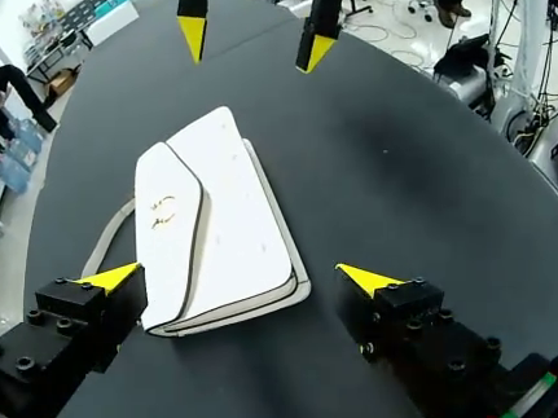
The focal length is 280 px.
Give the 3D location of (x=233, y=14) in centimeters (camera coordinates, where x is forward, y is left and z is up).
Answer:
(60.0, 10.7, 52.2)

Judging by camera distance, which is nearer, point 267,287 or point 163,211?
point 267,287

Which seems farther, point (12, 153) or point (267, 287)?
point (12, 153)

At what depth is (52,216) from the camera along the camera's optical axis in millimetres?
375

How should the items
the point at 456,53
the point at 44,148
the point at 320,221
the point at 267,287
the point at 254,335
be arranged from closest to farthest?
the point at 267,287, the point at 254,335, the point at 320,221, the point at 456,53, the point at 44,148

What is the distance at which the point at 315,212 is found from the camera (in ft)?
0.85

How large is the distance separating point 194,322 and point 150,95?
18.57 inches

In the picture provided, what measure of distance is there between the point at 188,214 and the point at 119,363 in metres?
0.18

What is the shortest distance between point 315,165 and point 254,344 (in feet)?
0.61

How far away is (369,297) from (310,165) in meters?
0.22

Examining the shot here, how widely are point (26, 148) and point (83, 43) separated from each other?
2.61 m

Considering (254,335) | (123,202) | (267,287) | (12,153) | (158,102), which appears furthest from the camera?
(12,153)

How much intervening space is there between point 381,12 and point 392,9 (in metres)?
0.14

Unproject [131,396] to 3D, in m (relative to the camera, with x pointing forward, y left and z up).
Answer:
(0.199, 0.136, -0.197)

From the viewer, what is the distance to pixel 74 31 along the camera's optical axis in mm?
2936

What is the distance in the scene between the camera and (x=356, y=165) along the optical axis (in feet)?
0.90

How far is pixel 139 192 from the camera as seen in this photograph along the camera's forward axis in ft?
0.87

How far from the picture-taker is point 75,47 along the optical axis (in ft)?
10.64

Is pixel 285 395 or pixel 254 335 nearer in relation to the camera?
pixel 285 395

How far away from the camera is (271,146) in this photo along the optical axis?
1.035 feet

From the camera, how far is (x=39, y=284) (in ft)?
0.99

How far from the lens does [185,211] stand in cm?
22.5

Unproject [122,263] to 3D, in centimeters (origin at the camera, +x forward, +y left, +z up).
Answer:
(28.5, 18.3, -7.0)
